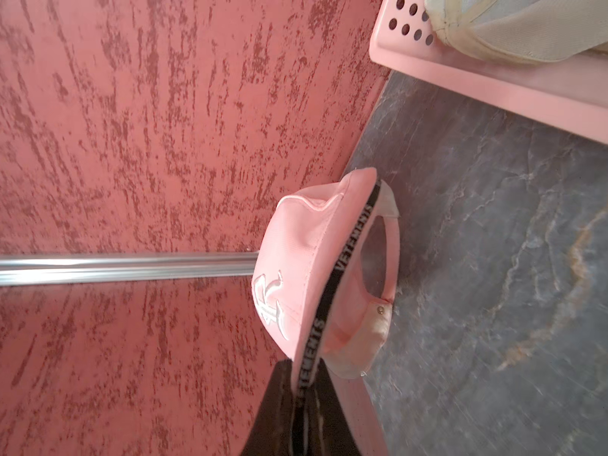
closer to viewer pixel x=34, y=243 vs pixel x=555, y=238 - Pixel x=555, y=238.
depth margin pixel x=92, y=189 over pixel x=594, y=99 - 0.195 meters.
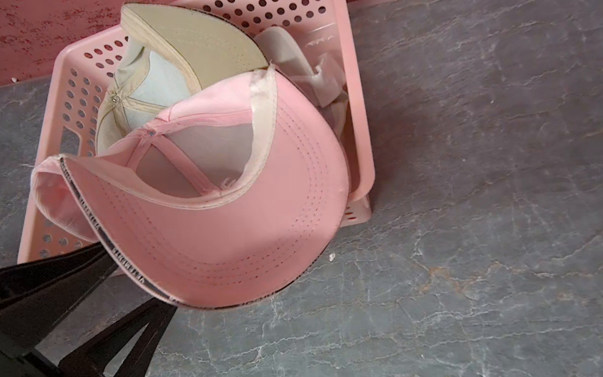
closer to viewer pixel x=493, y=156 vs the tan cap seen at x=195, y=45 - Pixel x=493, y=156.
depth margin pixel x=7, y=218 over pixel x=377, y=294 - 0.211 meters.
